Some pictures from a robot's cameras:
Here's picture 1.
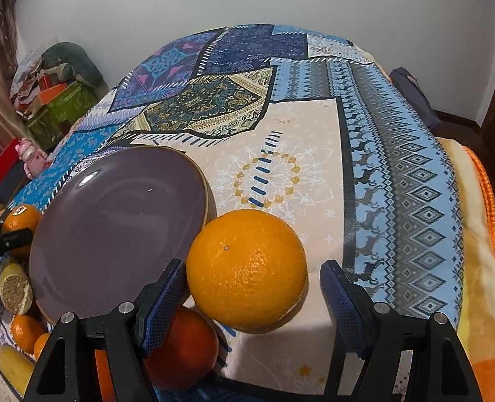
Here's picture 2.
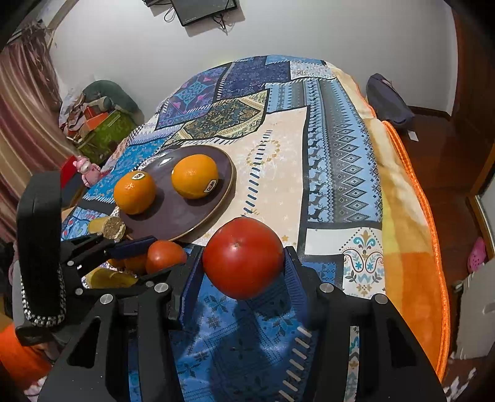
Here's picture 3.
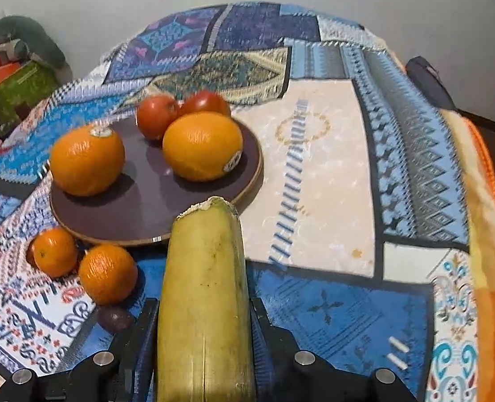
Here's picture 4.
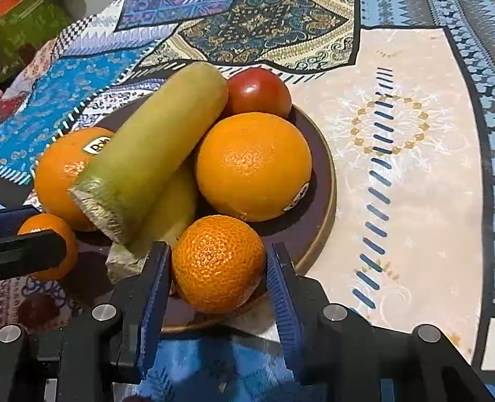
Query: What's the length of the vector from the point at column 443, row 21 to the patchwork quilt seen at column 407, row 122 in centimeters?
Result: about 17.0 cm
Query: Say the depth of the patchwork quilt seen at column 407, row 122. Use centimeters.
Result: about 18.3 cm
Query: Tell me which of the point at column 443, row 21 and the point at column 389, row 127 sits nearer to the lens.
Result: the point at column 389, row 127
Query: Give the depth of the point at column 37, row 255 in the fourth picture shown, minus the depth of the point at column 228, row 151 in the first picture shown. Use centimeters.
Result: -8.8 cm
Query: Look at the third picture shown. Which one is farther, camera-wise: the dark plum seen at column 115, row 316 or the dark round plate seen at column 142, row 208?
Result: the dark round plate
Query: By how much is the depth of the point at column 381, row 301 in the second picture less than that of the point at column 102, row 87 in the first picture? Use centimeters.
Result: 115.3 cm
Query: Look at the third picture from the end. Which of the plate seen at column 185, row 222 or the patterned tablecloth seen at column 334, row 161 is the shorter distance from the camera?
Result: the patterned tablecloth
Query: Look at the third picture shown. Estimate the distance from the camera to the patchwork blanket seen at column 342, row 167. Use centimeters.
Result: about 21.4 cm
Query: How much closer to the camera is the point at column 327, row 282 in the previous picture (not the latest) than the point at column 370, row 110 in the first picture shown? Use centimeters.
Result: 3.8 cm
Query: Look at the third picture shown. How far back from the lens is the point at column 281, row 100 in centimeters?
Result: about 31.4 cm
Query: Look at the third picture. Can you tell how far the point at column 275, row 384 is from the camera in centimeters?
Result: about 6.4 cm
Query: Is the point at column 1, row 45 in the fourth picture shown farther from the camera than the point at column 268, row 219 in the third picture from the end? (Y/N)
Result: Y
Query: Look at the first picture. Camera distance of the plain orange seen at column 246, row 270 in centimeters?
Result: about 8.7 cm
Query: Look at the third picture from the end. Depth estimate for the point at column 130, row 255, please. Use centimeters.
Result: about 17.2 cm
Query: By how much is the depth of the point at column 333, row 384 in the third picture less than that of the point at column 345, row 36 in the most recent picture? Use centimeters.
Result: 21.5 cm
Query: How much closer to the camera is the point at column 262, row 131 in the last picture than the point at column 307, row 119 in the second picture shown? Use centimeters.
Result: 11.3 cm
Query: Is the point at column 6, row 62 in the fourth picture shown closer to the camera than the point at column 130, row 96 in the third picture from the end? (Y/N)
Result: Y
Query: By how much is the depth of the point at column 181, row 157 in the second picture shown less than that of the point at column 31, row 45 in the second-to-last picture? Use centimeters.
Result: 69.7 cm
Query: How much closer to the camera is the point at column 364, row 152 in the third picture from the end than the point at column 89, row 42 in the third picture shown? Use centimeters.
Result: 101.3 cm
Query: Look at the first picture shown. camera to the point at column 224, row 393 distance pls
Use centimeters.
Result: about 8.5 cm
